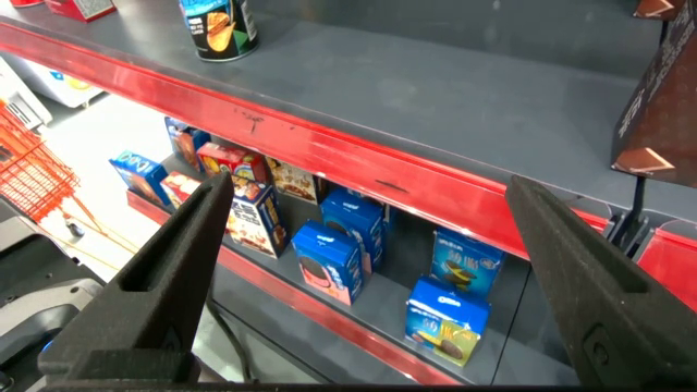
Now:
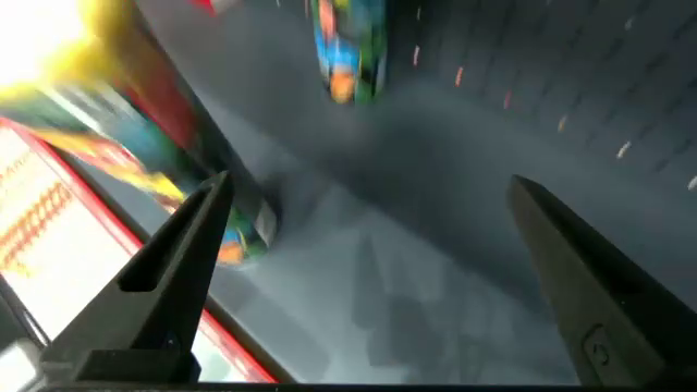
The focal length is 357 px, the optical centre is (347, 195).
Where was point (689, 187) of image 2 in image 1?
out of view
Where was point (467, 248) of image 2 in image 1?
[406, 29]
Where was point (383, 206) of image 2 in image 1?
[337, 22]
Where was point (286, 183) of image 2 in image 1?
[258, 23]
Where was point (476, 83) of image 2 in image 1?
out of view
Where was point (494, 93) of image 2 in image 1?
out of view
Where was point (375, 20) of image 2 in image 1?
out of view
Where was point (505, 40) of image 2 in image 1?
out of view
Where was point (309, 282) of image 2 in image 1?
[281, 59]
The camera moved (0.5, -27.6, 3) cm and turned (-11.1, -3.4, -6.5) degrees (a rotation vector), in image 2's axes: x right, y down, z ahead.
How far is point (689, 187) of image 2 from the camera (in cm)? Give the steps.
Same point in image 1: out of view, so can't triangulate
Estimated depth ≈ 28.9 cm
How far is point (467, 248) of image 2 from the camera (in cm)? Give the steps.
Same point in image 1: (406, 29)
Lens distortion: small
With the camera's turn undone = (406, 29) rotated by (11.1, 3.4, 6.5) degrees = (462, -57)
Disparity in y = -57 - 248 = -305 px
Pixels from centre = -57 - 195 = -252 px
Depth = (focal length * move down - pixels from centre * move ahead) / disparity = (357 * (-27.6) - (-252) * 3) / (-305) = (-9853.2 - (-756)) / (-305) = -9097.2 / (-305) = 29.8 cm
